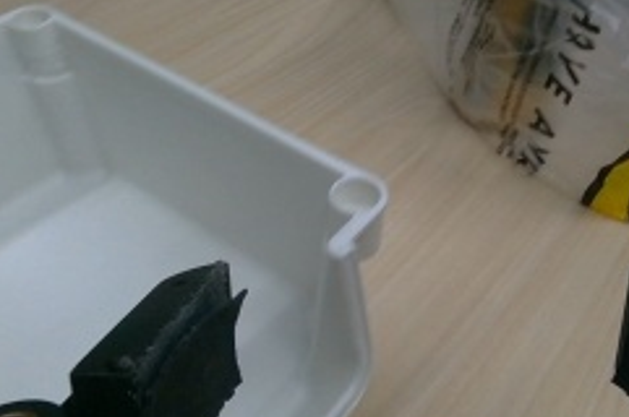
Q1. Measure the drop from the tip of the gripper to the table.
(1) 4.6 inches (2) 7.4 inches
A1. (1)

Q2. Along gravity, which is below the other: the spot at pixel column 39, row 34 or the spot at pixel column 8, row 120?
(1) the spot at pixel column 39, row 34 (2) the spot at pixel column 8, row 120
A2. (2)

